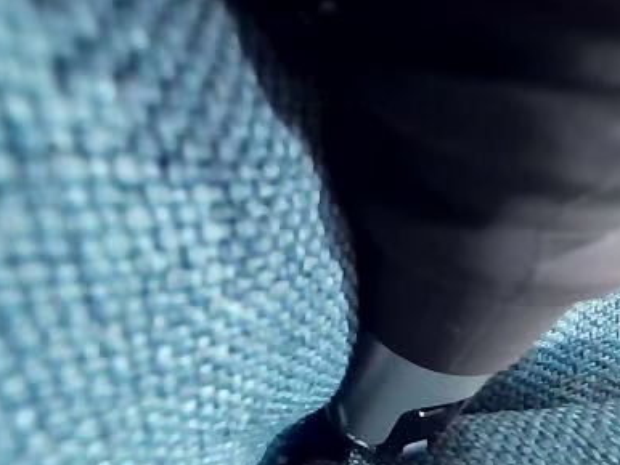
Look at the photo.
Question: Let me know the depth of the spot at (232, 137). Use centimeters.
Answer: The camera is 6 centimeters from the spot at (232, 137).

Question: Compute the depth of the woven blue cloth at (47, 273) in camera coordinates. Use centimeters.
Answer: About 5 centimeters.

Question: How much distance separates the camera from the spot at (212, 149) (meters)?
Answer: I'd say 0.05 meters.

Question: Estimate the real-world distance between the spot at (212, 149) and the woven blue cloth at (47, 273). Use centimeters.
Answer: It comes to 2 centimeters.

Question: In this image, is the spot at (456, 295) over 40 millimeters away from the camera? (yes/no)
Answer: yes

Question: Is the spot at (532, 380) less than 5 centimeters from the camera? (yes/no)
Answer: no

